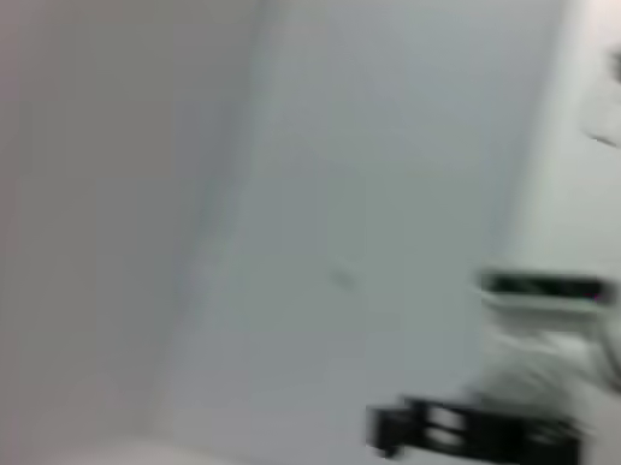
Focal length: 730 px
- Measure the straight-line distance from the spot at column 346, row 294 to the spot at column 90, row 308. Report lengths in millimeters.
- Roughly 336 mm in a straight line.
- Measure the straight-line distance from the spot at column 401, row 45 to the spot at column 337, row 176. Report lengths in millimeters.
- Roughly 204 mm in a straight line.
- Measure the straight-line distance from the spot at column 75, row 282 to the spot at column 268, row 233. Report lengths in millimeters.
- Roughly 321 mm in a straight line.
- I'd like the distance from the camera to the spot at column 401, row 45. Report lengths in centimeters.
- Its depth is about 102.4 cm.
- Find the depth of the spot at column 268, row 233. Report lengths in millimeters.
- It's roughly 1025 mm from the lens.
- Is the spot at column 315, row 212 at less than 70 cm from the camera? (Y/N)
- N
